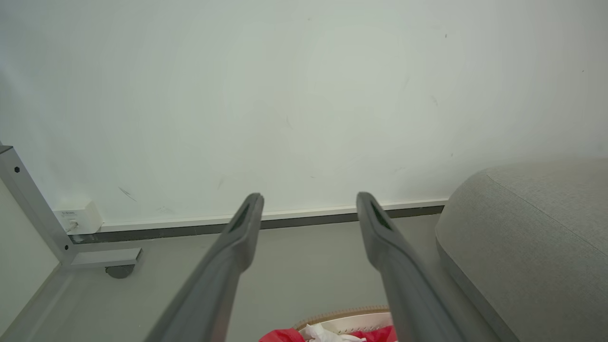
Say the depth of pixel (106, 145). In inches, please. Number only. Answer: 23.2
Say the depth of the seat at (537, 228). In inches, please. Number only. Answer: 15.9
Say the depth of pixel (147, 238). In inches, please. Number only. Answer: 29.3
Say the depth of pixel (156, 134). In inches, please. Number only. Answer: 23.5
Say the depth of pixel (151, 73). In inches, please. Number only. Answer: 20.7
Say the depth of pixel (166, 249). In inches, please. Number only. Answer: 28.3
